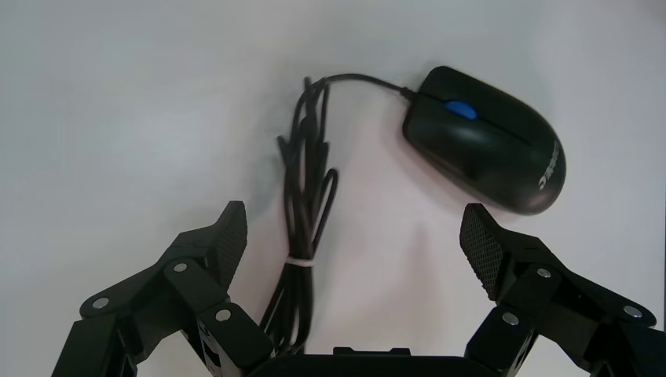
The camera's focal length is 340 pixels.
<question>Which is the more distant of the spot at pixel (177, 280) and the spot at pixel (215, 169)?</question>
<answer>the spot at pixel (215, 169)</answer>
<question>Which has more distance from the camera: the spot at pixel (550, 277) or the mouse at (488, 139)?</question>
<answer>the mouse at (488, 139)</answer>
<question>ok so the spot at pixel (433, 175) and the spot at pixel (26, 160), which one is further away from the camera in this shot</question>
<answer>the spot at pixel (433, 175)</answer>
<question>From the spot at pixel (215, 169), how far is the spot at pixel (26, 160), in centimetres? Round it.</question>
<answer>8 cm</answer>
